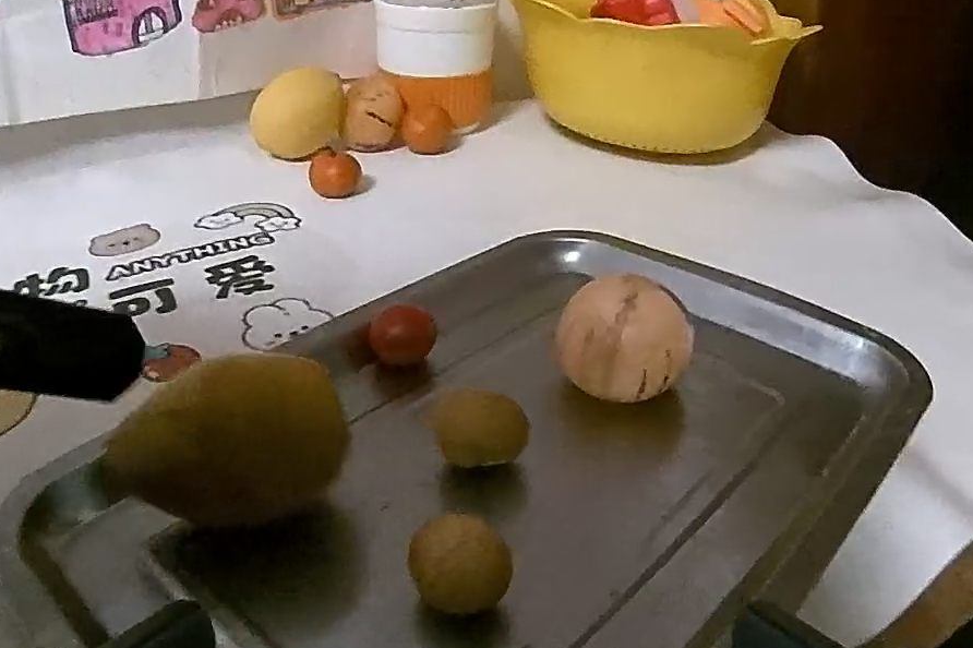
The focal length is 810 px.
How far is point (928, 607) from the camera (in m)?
0.22
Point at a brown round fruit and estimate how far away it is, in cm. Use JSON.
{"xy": [459, 563], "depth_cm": 20.0}
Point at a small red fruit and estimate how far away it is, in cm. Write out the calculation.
Location: (403, 333)
Edges: (372, 361), (431, 315)
Size in pixels = sqrt((431 - 372)^2 + (361 - 315)^2) = 75 px
Physical size ≈ 2.8 cm
Distance = focal length * physical size / size in pixels = 810 * 2.8 / 75 = 30.2 cm
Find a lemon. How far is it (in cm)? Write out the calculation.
Location: (480, 428)
Edges: (432, 430), (529, 425)
Size in pixels = sqrt((529 - 432)^2 + (430 - 425)^2) = 97 px
Physical size ≈ 3.0 cm
Distance = focal length * physical size / size in pixels = 810 * 3.0 / 97 = 25.1 cm
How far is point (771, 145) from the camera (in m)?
0.54
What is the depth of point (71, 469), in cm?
24.0
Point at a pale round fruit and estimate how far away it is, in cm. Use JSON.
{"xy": [620, 337], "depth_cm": 26.9}
